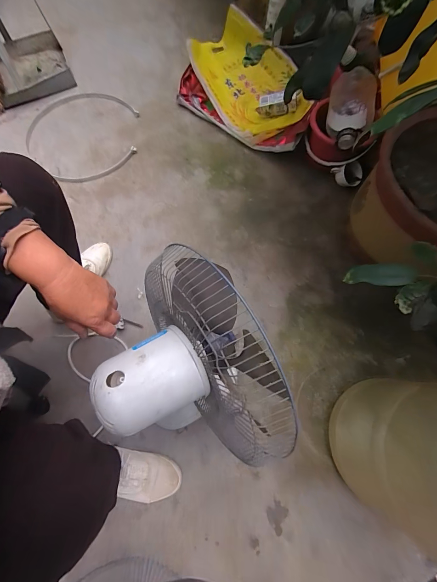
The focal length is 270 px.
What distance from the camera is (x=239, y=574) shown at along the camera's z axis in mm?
605

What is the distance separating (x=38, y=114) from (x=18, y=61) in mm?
279

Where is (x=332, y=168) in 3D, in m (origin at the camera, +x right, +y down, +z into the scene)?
(0.362, -0.398, 0.881)

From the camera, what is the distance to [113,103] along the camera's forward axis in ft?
3.221

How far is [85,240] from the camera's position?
2.684 ft

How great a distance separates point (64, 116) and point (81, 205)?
0.421 metres

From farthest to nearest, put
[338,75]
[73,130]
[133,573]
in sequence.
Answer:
[73,130] > [338,75] > [133,573]

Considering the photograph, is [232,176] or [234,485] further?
[232,176]

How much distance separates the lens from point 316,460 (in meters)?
0.658

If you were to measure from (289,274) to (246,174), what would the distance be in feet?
1.258

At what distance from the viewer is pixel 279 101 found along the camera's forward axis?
2.956ft

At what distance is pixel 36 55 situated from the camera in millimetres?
1027

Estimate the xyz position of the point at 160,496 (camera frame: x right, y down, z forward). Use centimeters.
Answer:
(-13.1, 45.6, 61.0)

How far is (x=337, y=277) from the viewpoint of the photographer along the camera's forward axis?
0.798 metres

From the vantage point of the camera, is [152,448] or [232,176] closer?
[152,448]

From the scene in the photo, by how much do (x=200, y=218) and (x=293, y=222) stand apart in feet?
0.965

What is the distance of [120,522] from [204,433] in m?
0.260

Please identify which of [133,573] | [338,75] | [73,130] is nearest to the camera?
[133,573]

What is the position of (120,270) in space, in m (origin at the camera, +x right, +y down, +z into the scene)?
(-0.292, -0.063, 0.778)

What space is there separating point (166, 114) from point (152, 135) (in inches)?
3.67

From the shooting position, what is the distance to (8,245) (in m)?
0.309

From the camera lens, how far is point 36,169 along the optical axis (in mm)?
396

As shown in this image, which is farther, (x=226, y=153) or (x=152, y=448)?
(x=226, y=153)
